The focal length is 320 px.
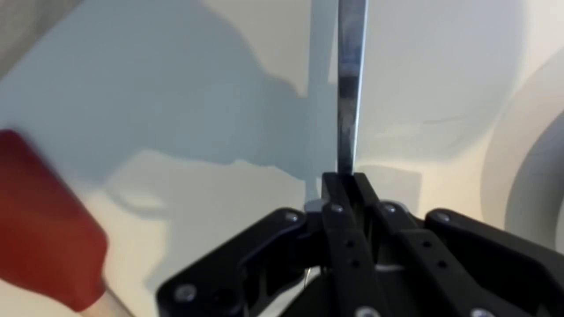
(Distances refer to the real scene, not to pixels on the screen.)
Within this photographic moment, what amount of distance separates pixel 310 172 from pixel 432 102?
80mm

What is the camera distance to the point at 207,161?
0.618 ft

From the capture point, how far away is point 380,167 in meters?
0.196

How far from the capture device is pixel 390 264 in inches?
4.21

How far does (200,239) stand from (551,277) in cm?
17.3

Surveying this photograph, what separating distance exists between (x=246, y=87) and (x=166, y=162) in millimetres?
63

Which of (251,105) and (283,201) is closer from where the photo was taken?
(251,105)

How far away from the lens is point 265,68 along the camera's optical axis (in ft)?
0.569

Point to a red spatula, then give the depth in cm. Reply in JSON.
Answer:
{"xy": [44, 228], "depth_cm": 18.1}

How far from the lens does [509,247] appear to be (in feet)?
0.335

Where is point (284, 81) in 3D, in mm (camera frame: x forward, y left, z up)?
(176, 0, 43)

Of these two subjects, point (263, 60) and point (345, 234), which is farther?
point (263, 60)

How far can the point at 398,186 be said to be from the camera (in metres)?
0.200

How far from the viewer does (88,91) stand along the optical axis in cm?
17.1

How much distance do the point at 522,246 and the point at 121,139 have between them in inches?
7.40

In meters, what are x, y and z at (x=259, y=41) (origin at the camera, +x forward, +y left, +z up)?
(0.169, 0.013, 0.062)

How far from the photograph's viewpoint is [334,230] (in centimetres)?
10.5

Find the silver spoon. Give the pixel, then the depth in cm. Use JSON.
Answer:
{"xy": [351, 65], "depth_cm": 14.9}

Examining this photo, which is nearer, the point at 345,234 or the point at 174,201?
the point at 345,234
